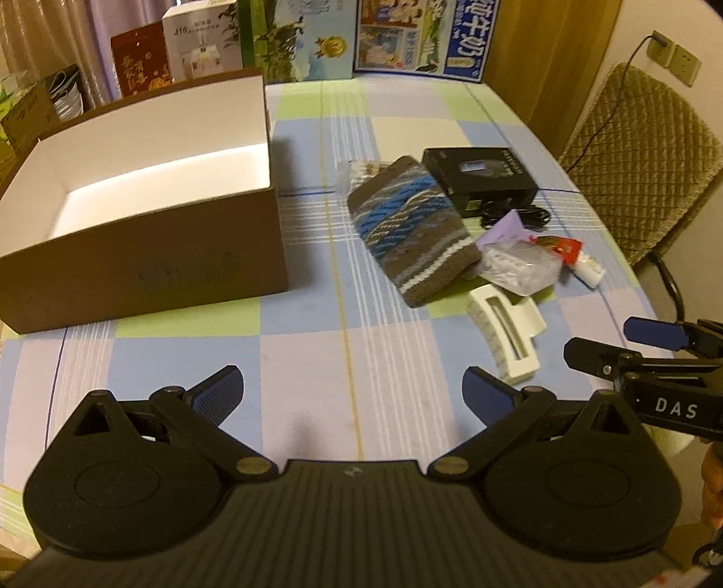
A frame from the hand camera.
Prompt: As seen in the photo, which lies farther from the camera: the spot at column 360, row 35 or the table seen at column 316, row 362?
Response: The spot at column 360, row 35 is further away.

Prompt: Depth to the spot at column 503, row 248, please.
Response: Close to 27.3 cm.

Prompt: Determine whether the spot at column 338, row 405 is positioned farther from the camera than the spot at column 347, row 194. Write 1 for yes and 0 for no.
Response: 0

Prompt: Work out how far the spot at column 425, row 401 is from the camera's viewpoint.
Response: 24.3 cm from the camera.

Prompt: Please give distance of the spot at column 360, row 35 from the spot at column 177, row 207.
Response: approx 54.4 cm

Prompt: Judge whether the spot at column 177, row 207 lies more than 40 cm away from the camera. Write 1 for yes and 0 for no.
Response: 0

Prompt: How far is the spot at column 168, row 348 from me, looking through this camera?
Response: It's roughly 25.5 cm from the lens.

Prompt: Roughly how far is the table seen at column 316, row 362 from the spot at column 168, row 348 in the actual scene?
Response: 13.0 cm or so.

